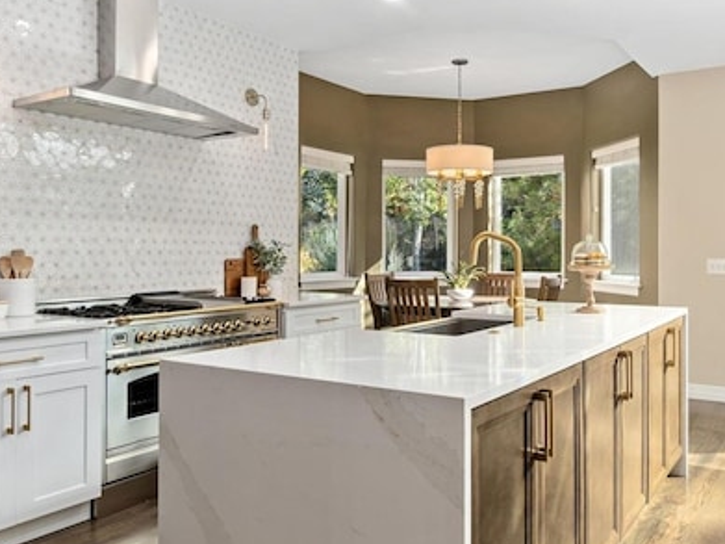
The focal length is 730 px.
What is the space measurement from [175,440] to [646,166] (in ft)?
16.1

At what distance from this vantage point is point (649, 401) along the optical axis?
2787 mm

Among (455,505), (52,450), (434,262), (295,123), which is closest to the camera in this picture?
(455,505)

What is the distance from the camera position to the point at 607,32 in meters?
4.52

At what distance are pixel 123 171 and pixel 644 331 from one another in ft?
9.00

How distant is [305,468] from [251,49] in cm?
355

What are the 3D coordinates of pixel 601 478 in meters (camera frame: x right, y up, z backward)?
(0.74, -0.64, -2.23)

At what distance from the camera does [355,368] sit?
5.94 ft

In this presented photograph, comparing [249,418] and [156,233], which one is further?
[156,233]

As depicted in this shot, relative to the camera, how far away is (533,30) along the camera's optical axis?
15.0 ft

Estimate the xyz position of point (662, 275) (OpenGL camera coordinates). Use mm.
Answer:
(2347, -29, -5574)

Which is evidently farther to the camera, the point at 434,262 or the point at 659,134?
the point at 434,262

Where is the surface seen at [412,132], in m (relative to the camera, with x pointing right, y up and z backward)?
(0.49, 1.35, -7.07)

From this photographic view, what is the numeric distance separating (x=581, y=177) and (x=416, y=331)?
4.36 m

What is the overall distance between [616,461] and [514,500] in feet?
2.74

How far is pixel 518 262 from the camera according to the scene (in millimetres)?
2532

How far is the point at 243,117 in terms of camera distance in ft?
15.2

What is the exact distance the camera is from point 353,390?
5.43 ft

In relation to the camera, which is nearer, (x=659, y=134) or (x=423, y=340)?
(x=423, y=340)

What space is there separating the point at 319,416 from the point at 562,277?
17.4ft

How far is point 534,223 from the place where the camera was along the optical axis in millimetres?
7008

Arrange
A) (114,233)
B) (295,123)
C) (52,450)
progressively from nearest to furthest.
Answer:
(52,450) < (114,233) < (295,123)

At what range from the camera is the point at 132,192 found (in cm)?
399
